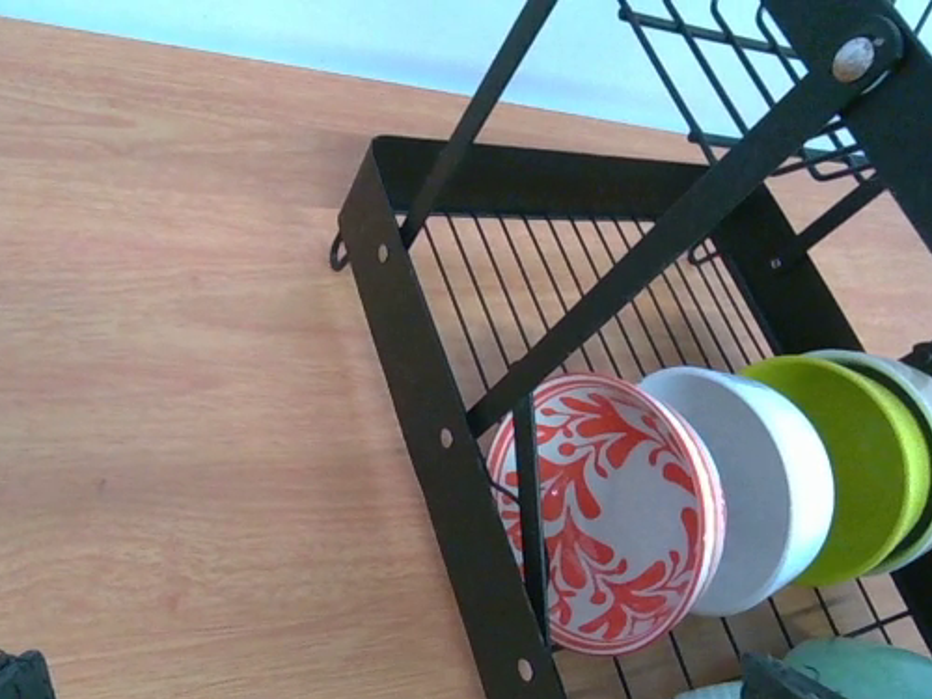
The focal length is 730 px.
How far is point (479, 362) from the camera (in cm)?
40.2
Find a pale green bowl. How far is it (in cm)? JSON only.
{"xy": [903, 681], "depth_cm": 31.3}
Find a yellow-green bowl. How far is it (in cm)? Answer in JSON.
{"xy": [854, 466], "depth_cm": 32.8}
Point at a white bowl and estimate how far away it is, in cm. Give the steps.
Location: (761, 485)
Edge pixels: (723, 373), (773, 593)
Apparent size = sqrt((773 - 723)**2 + (593 - 373)**2) = 226 px
Actual size ~ 9.1 cm
Depth = focal length * actual size / apparent size = 730 * 9.1 / 226 = 29.4 cm
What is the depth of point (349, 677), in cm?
30.3
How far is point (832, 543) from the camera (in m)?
0.339
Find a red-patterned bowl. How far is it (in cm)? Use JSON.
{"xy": [612, 515], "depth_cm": 33.7}
